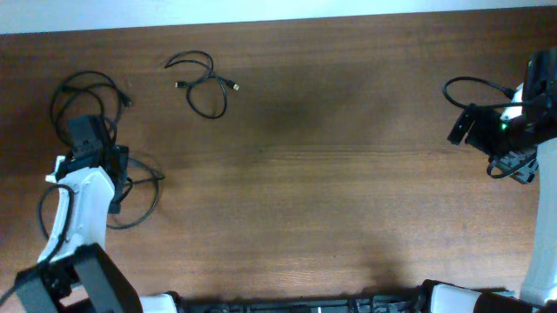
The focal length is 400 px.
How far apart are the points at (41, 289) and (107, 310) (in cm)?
7.2
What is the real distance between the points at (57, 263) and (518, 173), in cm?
63.3
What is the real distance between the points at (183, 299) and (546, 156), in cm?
60.7
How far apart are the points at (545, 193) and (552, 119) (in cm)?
8.2
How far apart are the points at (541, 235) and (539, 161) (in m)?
0.085
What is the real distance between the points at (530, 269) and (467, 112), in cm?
27.5
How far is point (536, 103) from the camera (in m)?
0.454
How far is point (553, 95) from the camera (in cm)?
43.7
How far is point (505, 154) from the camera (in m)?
0.575
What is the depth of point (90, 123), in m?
0.670
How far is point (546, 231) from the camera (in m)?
0.419
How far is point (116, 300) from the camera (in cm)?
43.4
